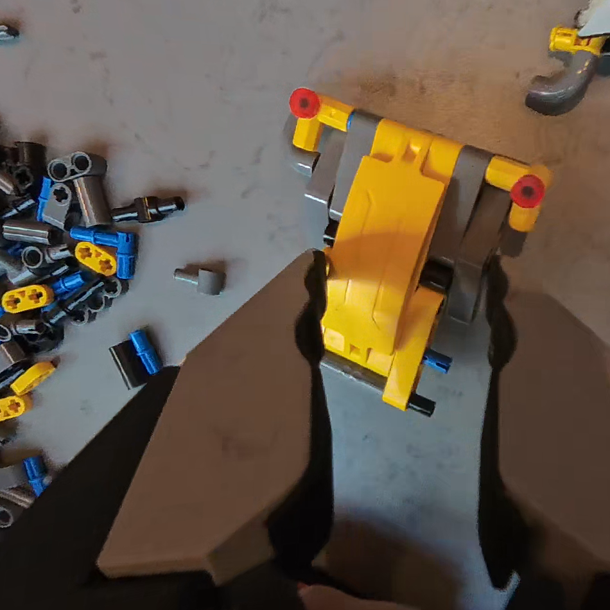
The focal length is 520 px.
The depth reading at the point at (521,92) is 6.0 inches.
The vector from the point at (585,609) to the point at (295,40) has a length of 6.7 inches.
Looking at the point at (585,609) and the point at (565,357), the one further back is the point at (565,357).
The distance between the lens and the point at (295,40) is 6.7 inches.
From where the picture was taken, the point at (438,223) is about 5.4 inches away.
